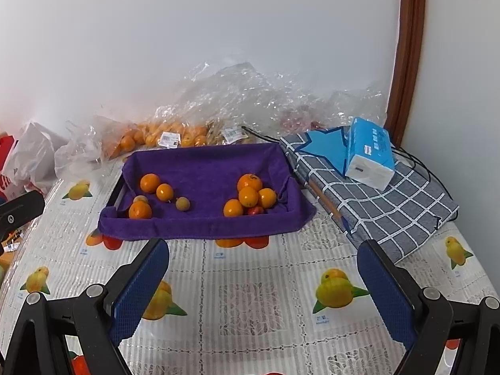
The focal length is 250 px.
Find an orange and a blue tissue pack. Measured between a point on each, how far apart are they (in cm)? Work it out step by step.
Orange: pixel (248, 181), depth ≈ 41.1 cm
Blue tissue pack: pixel (370, 156), depth ≈ 40.4 cm
Difference in the image plane ≈ 21.8 cm
Depth difference = 41.1 - 40.4 = 0.7 cm
Distance = √(difference in the image plane² + depth difference²) = √(21.8² + 0.7²) = 21.8 cm
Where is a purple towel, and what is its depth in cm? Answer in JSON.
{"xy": [204, 173], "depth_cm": 48.4}
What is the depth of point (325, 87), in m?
0.62
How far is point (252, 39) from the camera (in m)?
0.54
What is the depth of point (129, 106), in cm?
59.4
